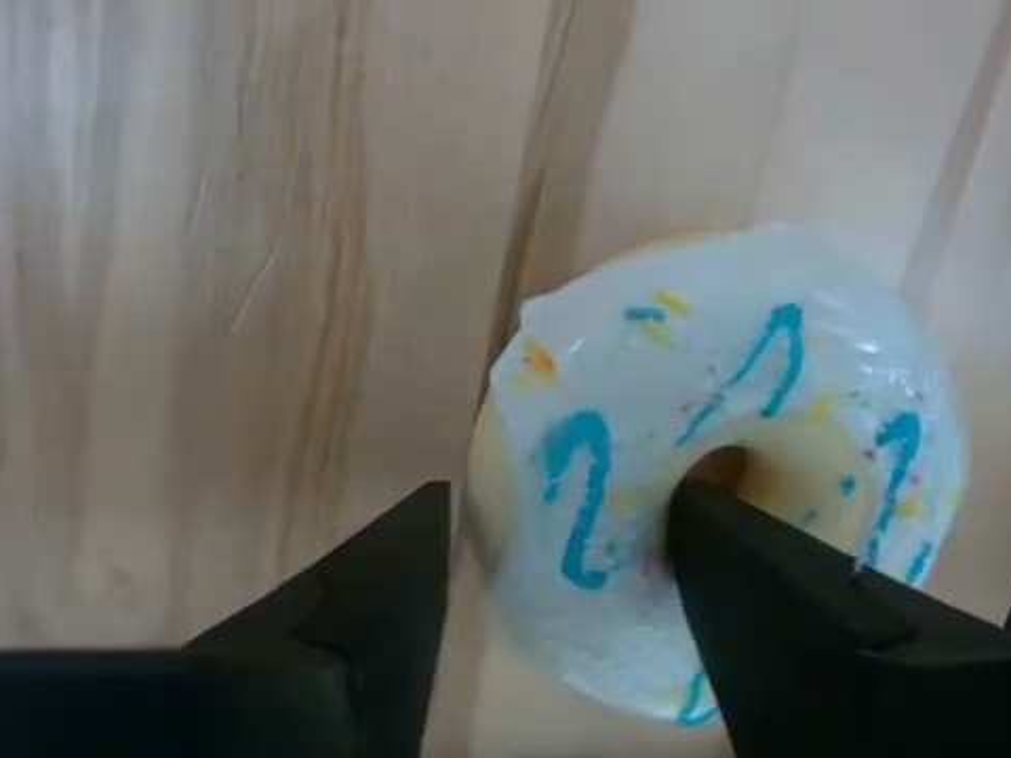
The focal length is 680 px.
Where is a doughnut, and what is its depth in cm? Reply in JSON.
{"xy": [839, 401], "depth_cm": 9.6}
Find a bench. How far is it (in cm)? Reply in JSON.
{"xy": [144, 274], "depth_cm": 10.1}
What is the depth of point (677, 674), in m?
0.107
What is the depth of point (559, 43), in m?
0.108
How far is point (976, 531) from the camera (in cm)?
16.5
